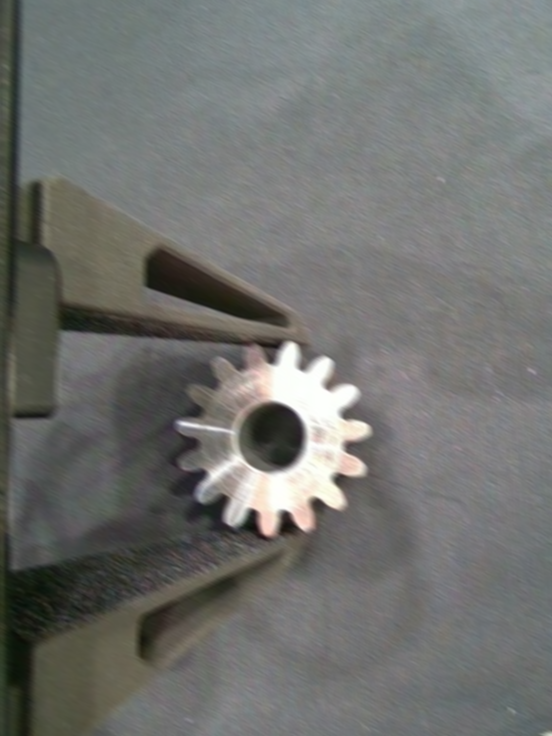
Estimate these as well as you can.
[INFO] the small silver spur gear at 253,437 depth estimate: 11.9cm.
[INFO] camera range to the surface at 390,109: 13.7cm.
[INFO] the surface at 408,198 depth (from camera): 13.4cm.
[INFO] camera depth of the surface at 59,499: 13.8cm.
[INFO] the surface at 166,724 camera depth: 12.9cm.
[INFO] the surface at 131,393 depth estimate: 13.9cm.
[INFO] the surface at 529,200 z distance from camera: 12.9cm.
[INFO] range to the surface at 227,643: 12.8cm.
